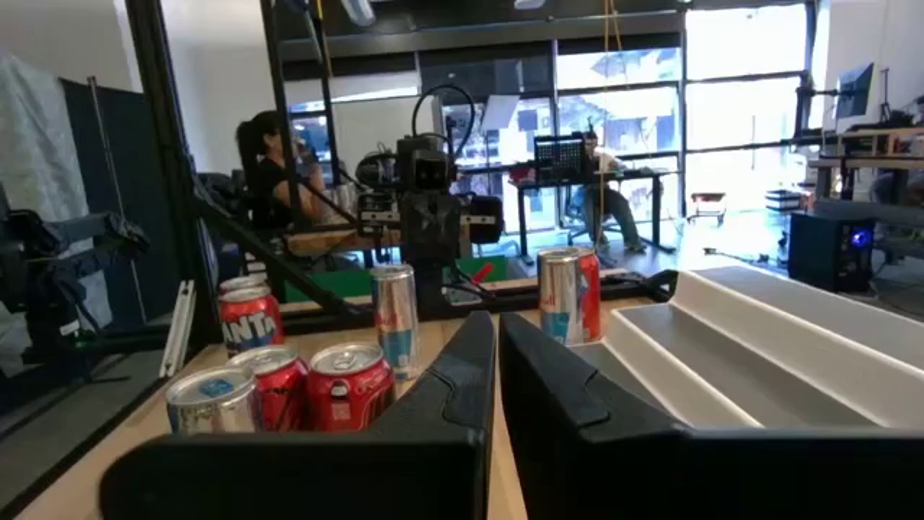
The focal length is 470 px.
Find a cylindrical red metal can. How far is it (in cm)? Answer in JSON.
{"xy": [251, 324], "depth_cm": 62.0}
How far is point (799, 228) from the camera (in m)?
3.151
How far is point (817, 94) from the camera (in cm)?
366.3
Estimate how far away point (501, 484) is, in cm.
35.6
